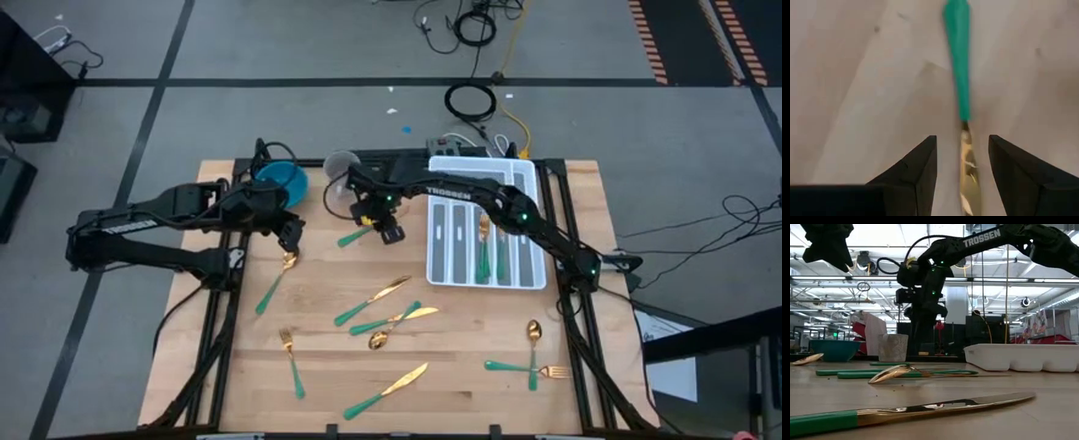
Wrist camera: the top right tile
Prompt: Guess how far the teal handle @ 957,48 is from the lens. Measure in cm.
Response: Around 16.2 cm.

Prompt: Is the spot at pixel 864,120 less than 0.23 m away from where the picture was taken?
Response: Yes

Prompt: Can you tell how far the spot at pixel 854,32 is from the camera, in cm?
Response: The depth is 16.0 cm.

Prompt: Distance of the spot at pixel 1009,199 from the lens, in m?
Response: It's about 0.079 m away.

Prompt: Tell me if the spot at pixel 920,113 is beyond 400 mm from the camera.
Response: No

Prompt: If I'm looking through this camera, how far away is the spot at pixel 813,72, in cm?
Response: The depth is 16.0 cm.

